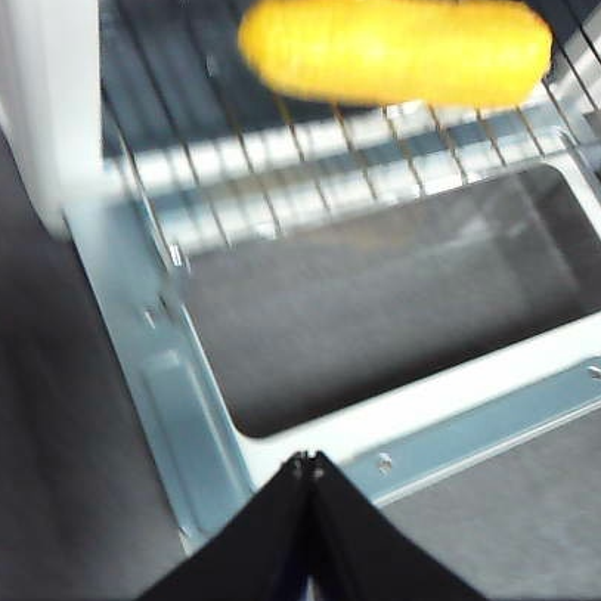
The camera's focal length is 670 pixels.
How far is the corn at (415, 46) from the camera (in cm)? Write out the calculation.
Actual size ≈ 12.6 cm
Endpoints: (238, 42), (549, 50)
Apparent size = √((549 - 238)² + (50 - 42)²) = 311 px
Depth = focal length · actual size / apparent size = 670 · 12.6 / 311 = 27.1 cm
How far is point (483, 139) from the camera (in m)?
0.378
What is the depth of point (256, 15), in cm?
24.4
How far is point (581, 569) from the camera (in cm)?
33.2
